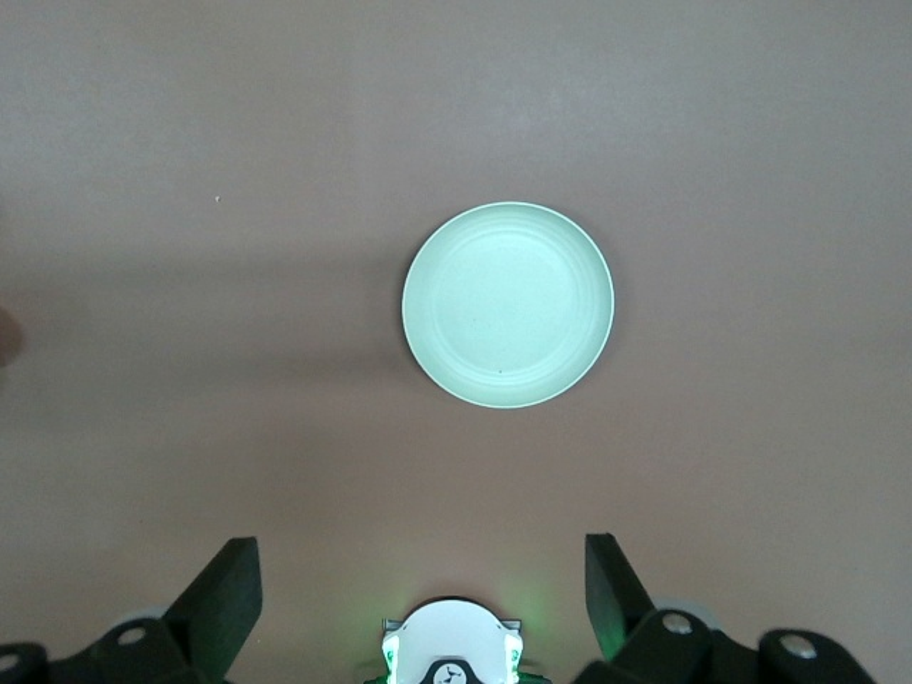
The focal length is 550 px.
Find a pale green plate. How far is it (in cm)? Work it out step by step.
Pixel: (508, 298)
Edges: (402, 304), (613, 304)
Size in the image = 613 - 402 = 211 px
Real size ≈ 22.6 cm
Depth = focal length * real size / size in the image = 550 * 22.6 / 211 = 58.9 cm
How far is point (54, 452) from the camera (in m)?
0.670
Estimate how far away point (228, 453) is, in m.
0.668
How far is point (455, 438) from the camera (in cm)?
65.9
